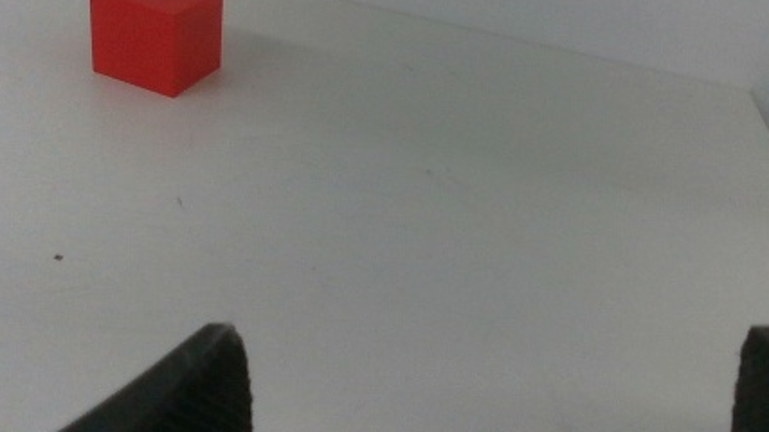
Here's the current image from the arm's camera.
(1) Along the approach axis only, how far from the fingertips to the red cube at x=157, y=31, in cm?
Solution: 33.6 centimetres.
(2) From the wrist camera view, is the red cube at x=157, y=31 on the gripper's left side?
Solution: Yes
